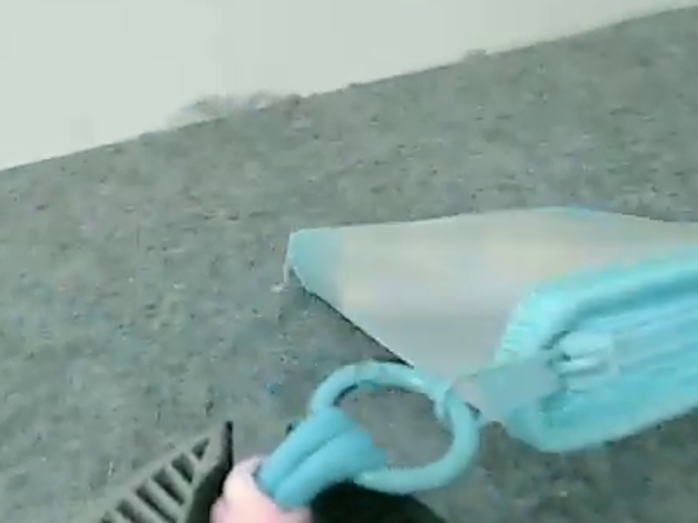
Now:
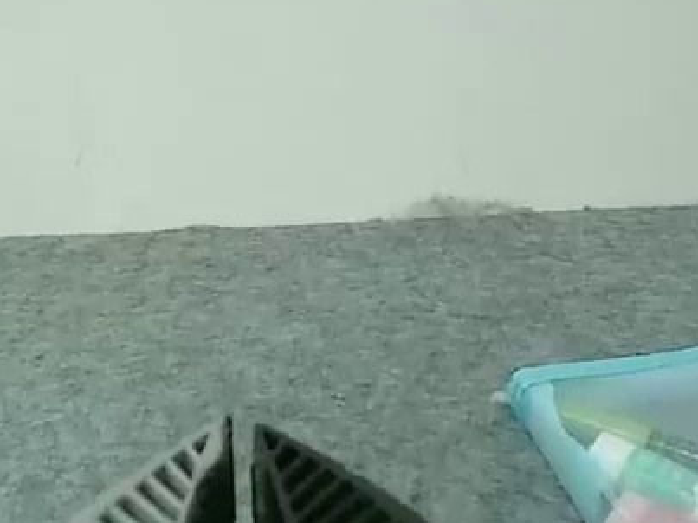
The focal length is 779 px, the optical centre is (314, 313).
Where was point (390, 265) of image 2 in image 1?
[165, 179]
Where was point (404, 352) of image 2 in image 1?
[186, 265]
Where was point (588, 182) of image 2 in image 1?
[347, 58]
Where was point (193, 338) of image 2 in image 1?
out of view
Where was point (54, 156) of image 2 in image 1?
out of view
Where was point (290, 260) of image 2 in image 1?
[59, 194]
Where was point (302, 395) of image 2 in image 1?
[87, 331]
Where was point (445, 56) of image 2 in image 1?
out of view
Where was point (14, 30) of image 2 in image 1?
out of view
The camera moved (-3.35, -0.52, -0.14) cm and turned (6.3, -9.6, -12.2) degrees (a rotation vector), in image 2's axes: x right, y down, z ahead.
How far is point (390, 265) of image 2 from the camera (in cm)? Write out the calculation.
Same point in image 1: (165, 179)
Lens distortion: small
Corrected for the turn = (165, 179) rotated by (-6.3, 9.6, 12.2) degrees = (319, 253)
Disparity in x = 319 - 390 = -71 px
Pixels from centre = 319 - 314 = 5 px
Depth = (focal length * move right - pixels from centre * move ahead) / disparity = (779 * (-3.35) - 5 * (-0.14)) / (-71) = (-2609.65 - (-0.7)) / (-71) = -2608.95 / (-71) = 36.7 cm
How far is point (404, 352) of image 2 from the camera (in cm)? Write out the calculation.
Same point in image 1: (186, 265)
Lens distortion: small
Corrected for the turn = (186, 265) rotated by (-6.3, 9.6, 12.2) degrees = (321, 339)
Disparity in x = 321 - 404 = -83 px
Pixels from centre = 321 - 314 = 7 px
Depth = (focal length * move right - pixels from centre * move ahead) / disparity = (779 * (-3.35) - 7 * (-0.14)) / (-83) = (-2609.65 - (-0.98)) / (-83) = -2608.67 / (-83) = 31.4 cm
